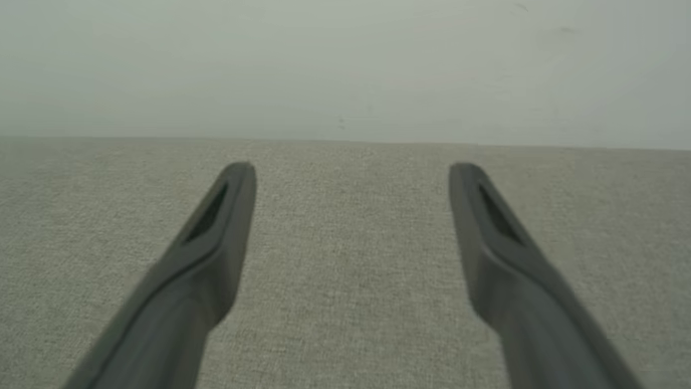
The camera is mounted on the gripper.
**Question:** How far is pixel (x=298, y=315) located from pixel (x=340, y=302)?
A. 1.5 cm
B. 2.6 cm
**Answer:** B

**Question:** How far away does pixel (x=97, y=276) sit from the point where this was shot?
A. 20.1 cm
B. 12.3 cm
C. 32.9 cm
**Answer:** C

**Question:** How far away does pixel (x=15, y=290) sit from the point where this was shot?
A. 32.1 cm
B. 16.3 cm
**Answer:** A

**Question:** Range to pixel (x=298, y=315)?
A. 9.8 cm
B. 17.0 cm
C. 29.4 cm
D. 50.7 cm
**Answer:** C

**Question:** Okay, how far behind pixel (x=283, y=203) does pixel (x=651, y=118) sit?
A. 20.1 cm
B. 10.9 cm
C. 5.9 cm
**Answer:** A

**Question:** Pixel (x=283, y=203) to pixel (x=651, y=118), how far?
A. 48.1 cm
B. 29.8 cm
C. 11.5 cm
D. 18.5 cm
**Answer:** A

